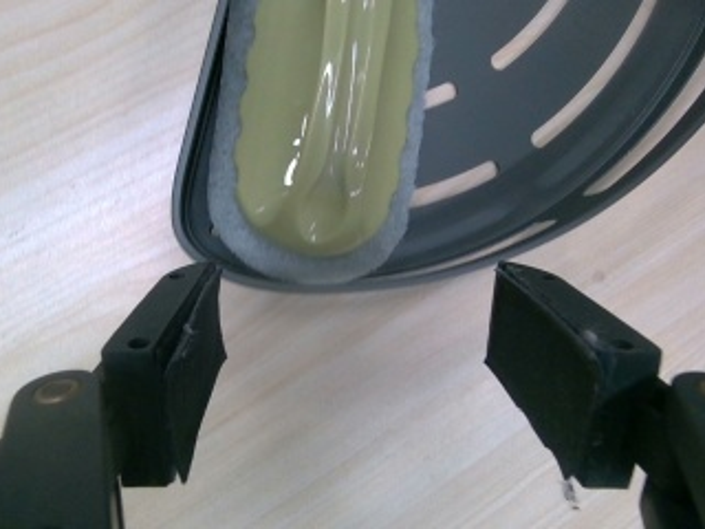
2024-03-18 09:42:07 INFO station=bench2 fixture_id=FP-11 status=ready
**Report the depth value at the tray at (556, 100). Answer in meters. No need to be exact.**
about 0.23 metres

**Can you tell me which is farther away, pixel (5, 206) or pixel (428, 402)?**
pixel (428, 402)

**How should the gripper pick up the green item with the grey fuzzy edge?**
Close the fingers gently around its raised green part and lift it straight up.

**Say the depth of pixel (338, 503). Answer in meters. No need to be exact.**
about 0.22 metres

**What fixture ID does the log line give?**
FP-11

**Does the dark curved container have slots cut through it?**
Yes, it does.

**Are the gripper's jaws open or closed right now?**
The jaws are open, with a wide gap between them.

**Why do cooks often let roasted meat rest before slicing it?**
Resting helps the meat hold on to its juices when it is cut.

